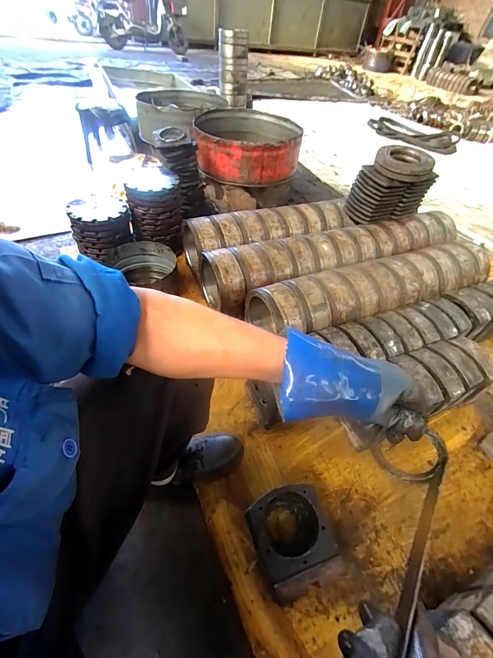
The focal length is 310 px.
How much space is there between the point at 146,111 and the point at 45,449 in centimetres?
167.6

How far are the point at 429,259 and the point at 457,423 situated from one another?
0.58 meters

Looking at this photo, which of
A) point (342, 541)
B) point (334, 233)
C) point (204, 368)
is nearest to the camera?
point (204, 368)

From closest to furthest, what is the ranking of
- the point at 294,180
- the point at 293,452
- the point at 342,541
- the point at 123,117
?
the point at 342,541 → the point at 293,452 → the point at 123,117 → the point at 294,180

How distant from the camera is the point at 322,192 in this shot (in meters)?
1.91

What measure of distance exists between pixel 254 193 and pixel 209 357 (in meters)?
1.37

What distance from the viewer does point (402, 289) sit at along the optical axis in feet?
3.32

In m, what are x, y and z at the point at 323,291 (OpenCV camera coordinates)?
(0.232, -0.113, 0.924)

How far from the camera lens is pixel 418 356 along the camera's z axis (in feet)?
2.85

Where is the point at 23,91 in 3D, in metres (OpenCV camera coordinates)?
(-1.478, -1.575, 2.027)

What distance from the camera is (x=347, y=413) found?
0.35 metres

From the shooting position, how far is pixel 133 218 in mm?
1165

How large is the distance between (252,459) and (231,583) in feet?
0.85

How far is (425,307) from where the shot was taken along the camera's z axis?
1.00m

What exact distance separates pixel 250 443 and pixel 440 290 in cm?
83.7

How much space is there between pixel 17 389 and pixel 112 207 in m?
0.99

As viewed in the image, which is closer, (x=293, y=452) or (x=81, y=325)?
(x=81, y=325)

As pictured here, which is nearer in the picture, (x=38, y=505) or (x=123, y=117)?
(x=38, y=505)

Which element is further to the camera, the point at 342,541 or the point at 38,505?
the point at 342,541

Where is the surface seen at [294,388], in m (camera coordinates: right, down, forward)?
(0.054, 0.067, 0.347)

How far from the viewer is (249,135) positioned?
1.56 metres

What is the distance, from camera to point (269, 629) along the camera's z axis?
0.59 meters

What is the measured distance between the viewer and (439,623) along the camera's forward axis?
1.668 ft
